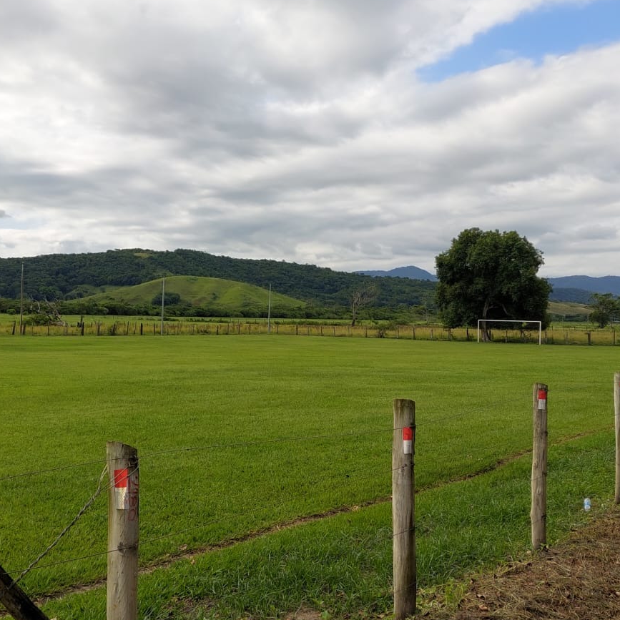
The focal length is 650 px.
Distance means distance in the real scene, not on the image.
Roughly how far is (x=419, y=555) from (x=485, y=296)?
246 ft

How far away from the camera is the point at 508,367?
34.6 m

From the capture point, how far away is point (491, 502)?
8941 millimetres

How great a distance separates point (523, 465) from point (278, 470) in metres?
4.25

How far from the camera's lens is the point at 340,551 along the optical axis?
685 centimetres

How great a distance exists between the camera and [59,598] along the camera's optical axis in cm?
561

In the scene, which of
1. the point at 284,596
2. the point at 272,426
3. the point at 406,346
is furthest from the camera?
the point at 406,346

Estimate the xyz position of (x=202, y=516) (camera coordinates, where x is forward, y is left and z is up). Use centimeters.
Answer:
(808, 137, -263)

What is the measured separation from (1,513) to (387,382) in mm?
18948

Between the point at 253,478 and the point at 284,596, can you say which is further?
the point at 253,478

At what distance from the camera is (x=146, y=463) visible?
10.7 m

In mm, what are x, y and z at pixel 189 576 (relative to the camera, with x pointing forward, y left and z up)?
(6036, 1151, -2538)

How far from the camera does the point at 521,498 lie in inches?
364

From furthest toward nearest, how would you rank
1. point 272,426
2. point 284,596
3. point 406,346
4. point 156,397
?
point 406,346 → point 156,397 → point 272,426 → point 284,596

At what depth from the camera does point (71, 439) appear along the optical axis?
41.3 ft

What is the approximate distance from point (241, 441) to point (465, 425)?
18.9 feet

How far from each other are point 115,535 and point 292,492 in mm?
6414

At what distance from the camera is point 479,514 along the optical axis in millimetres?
8342

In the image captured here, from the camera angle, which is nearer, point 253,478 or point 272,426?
point 253,478

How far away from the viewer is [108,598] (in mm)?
3175

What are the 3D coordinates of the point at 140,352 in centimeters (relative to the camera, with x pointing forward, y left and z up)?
(4237, 1127, -284)

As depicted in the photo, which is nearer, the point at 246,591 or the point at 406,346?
the point at 246,591

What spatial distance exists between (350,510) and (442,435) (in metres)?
6.05
